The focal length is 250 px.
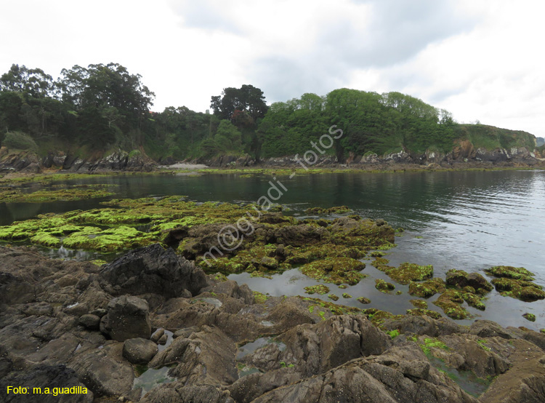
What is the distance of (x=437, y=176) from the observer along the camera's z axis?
77.7 metres

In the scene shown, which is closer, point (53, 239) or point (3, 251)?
point (3, 251)

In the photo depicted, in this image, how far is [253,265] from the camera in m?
16.7

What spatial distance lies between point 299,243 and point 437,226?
14403mm

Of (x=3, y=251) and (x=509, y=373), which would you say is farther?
(x=3, y=251)

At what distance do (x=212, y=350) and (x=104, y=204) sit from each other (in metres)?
38.7

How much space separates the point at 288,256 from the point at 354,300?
6024 millimetres

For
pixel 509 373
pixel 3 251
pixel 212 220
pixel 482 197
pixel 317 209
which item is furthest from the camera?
pixel 482 197

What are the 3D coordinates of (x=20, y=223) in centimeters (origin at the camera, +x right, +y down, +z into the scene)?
(-2599, 229, 2623)

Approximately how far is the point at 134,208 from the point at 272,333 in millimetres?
32176

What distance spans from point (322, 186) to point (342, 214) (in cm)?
2729

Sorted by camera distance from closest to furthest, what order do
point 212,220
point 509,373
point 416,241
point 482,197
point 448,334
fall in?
point 509,373 → point 448,334 → point 416,241 → point 212,220 → point 482,197

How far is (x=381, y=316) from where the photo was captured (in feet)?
34.6

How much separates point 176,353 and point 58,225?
2669 cm

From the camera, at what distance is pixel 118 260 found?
37.5 feet

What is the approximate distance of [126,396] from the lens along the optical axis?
19.6 ft

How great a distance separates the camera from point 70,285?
1117 cm

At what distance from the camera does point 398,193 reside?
4478 centimetres

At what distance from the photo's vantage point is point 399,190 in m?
48.2

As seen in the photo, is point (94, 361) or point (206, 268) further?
point (206, 268)

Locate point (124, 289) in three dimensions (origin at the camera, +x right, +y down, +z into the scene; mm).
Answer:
(-6201, 3702, 10656)

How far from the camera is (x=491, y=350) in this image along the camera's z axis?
280 inches

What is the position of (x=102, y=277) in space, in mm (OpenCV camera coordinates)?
(-7266, 3252, 10883)
